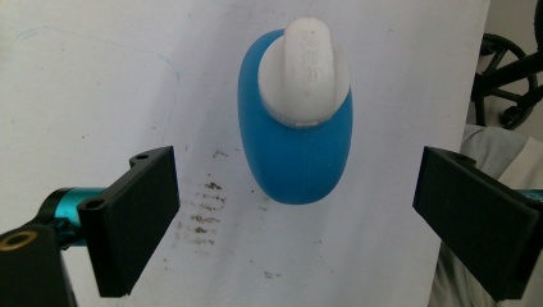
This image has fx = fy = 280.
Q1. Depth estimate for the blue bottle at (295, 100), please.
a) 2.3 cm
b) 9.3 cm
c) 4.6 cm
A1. b

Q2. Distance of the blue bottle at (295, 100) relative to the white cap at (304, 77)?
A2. 0.8 cm

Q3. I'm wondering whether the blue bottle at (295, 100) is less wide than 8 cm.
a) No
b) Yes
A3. b

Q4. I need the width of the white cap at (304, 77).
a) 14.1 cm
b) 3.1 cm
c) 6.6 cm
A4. b

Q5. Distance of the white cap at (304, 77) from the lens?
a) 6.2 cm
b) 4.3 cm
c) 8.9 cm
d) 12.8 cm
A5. c

